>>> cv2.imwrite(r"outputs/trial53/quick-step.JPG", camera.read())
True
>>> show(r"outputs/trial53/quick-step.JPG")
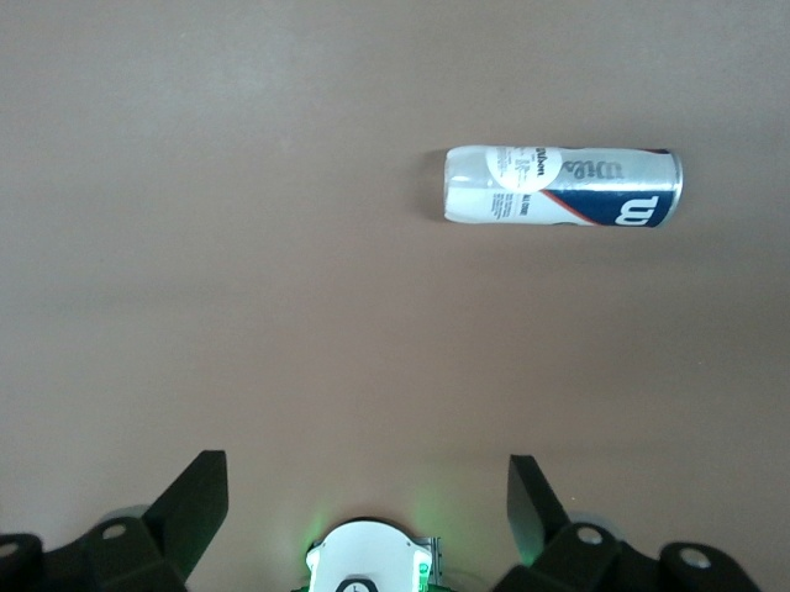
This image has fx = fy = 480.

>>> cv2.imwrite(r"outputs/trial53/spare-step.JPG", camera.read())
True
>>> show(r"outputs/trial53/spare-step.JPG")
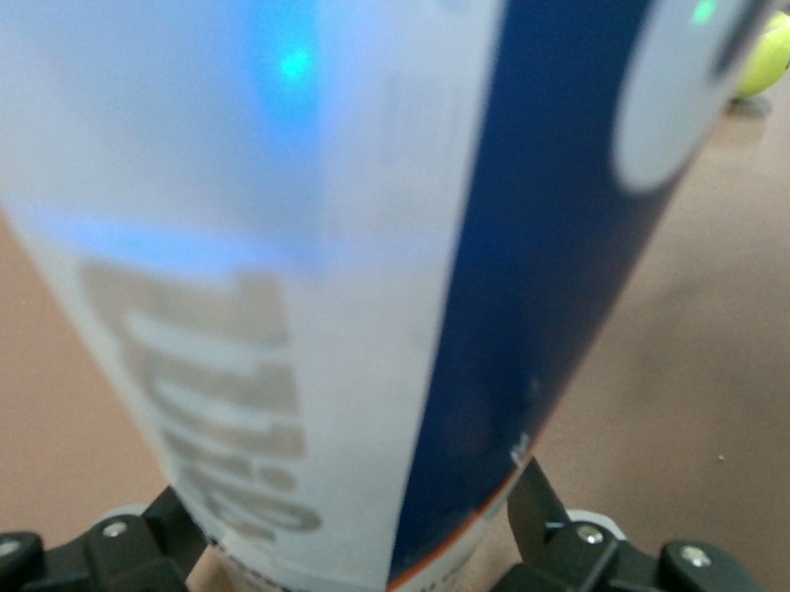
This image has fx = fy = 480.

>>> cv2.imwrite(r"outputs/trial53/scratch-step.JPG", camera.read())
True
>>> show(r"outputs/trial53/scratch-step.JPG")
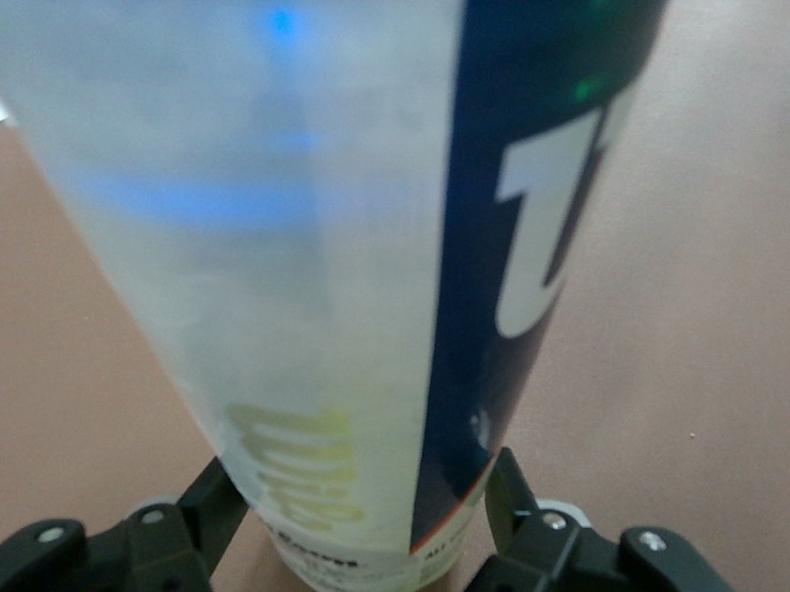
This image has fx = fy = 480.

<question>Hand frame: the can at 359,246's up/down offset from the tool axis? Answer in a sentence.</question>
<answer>In the gripper frame, the vertical correction needed to align with the can at 359,246 is 78 millimeters up.</answer>
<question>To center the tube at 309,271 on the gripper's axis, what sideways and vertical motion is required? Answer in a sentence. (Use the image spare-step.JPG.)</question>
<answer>The lateral and vertical move bringing the gripper in line with the tube at 309,271 is 8 millimeters left and 74 millimeters up.</answer>
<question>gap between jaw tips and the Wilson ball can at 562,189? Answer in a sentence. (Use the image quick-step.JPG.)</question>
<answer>Measured from the fingertips, the Wilson ball can at 562,189 is 355 millimeters away.</answer>
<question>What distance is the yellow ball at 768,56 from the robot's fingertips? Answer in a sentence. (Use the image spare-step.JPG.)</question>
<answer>The yellow ball at 768,56 sits 440 millimeters from the gripper's fingertips.</answer>
